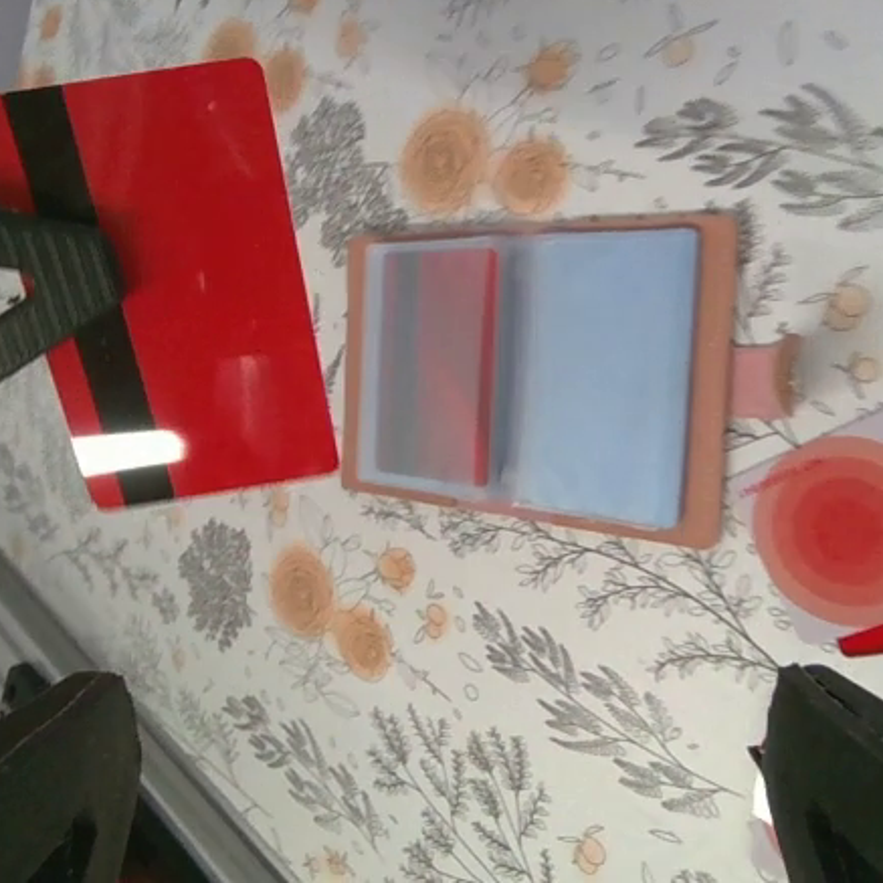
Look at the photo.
**Question:** Quick check: width of the card holder at [536, 388]?
**Answer:** The card holder at [536, 388]: about 10.1 cm.

**Question:** Let me check the distance from the card holder at [536, 388] to the red card at [138, 154].
**Answer:** ~17.1 cm

**Question:** Seen from the camera, which is farther off, the card holder at [536, 388] or the red card at [138, 154]?
**Answer:** I'd go with the card holder.

